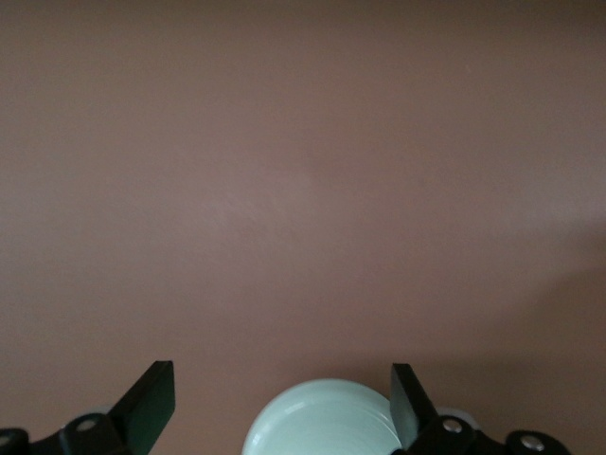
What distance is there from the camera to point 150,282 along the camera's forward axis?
39.2cm

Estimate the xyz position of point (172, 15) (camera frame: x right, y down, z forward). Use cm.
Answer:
(-15.6, -25.3, 42.7)

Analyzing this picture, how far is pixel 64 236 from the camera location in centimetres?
40.2

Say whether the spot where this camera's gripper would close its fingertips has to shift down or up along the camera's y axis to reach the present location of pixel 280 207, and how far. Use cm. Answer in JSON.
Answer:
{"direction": "up", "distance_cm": 8.8}

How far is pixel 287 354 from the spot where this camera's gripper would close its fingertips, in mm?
222

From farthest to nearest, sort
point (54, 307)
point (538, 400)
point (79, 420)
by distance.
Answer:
1. point (54, 307)
2. point (538, 400)
3. point (79, 420)

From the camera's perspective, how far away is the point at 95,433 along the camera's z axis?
0.327ft

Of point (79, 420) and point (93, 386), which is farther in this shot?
point (93, 386)

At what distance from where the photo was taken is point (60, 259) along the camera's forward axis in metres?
0.40

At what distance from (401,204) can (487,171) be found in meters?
0.10

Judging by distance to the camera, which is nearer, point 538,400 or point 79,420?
point 79,420

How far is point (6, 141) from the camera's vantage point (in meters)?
0.42

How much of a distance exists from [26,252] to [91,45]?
0.816 feet

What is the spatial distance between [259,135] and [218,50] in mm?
114

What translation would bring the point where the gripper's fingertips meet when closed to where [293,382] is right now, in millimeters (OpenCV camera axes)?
(-3, 92, 209)

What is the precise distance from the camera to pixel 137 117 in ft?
1.36

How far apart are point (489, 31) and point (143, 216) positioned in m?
0.43

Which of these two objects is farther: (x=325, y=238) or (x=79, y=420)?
(x=325, y=238)

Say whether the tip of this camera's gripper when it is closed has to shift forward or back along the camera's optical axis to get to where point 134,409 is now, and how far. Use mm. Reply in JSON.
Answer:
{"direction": "back", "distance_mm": 48}

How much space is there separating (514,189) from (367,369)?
0.24 m

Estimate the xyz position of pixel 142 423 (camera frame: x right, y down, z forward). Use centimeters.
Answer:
(-5.5, 6.4, 12.2)

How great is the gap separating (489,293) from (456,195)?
0.11 meters

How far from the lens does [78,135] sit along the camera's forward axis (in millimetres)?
415

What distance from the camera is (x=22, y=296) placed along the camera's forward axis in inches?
15.59

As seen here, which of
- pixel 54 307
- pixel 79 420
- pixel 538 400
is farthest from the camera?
pixel 54 307

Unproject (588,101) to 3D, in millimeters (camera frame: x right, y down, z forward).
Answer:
(304, -139, 391)

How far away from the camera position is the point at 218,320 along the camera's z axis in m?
0.38
